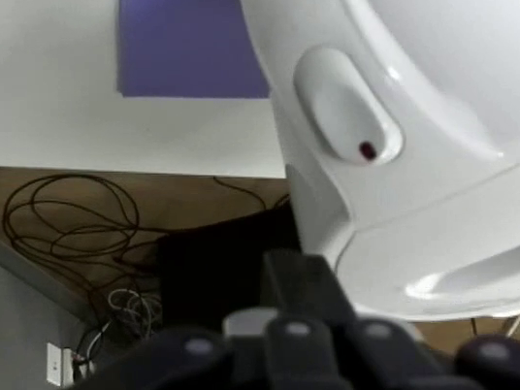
1. Picture this frame reflected across its horizontal center line. On which side of the kettle, right or left, does the switch land?
left
2. If a vertical line swept across the image from right to left, which would it hit last: the kettle or the switch?
the switch
